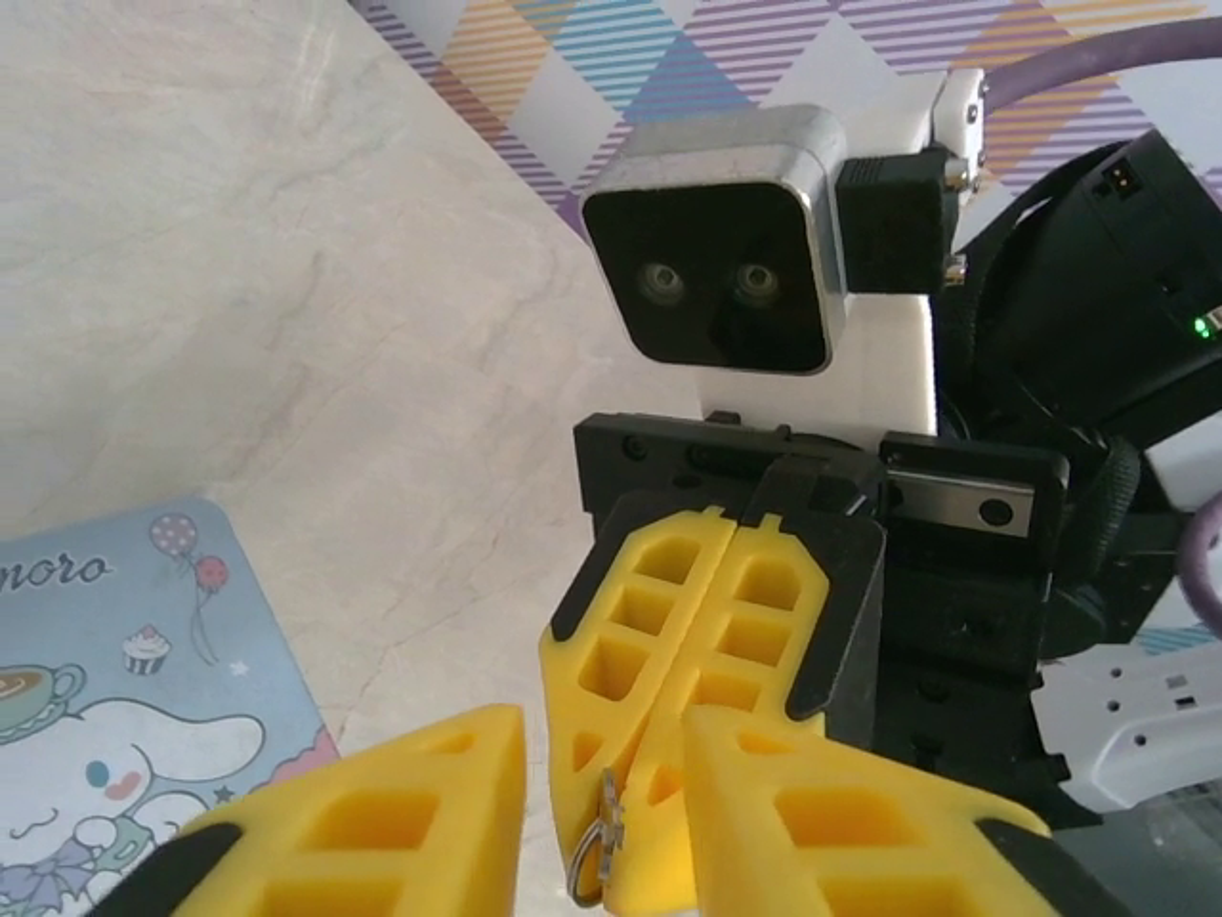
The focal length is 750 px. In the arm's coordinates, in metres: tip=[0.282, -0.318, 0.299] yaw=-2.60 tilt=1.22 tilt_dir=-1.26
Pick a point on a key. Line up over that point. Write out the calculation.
Key: at (608, 849)
Where the gripper would land: below the picture
Error right in the picture ≈ 0.011 m
Error up in the picture ≈ -0.008 m (as if seen from straight overhead; perspective puts the point's pixel above the landing spot)
Picture right, in the arm's axes = (cos(yaw), sin(yaw)) = (cos(-2.60), sin(-2.60)) = (-0.857, -0.516)
Picture up, in the arm's axes = (-sin(yaw), cos(yaw)) = (0.516, -0.857)
Move = error right × picture right + error up × picture up = 0.011 × (-0.857, -0.516) + (-0.008) × (0.516, -0.857) = (-0.014, 0.001) m
Goal = tip + move = (0.282, -0.318) + (-0.014, 0.001) = (0.268, -0.317) m
Length of the move = √((-0.014)² + 0.001²) = 0.014 m
Lined up to begin with (within 0.02 m)? 0.014 < 0.02, so yes
